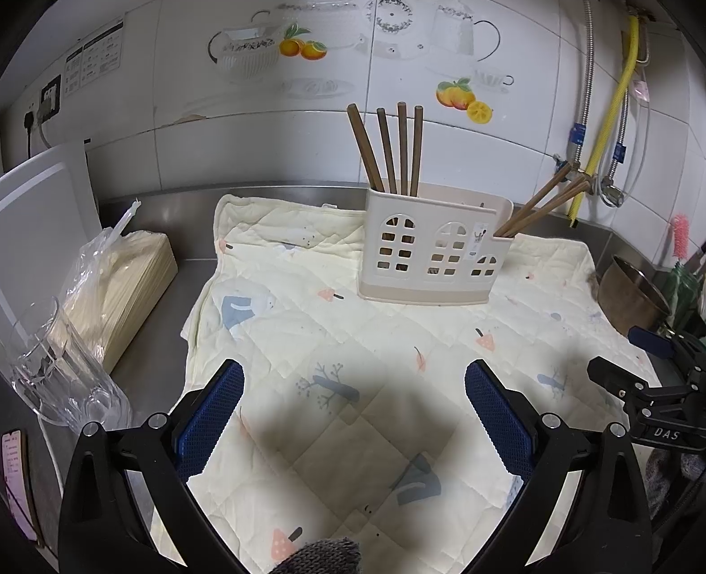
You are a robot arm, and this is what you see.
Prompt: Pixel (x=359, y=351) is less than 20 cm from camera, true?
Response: No.

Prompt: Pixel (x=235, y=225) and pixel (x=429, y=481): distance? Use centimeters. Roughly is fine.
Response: 39

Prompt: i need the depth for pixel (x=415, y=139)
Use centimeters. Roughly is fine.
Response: 21

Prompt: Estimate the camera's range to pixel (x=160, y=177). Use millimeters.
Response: 345

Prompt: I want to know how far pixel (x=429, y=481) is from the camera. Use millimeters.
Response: 176

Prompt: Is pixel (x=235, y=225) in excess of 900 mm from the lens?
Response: No.

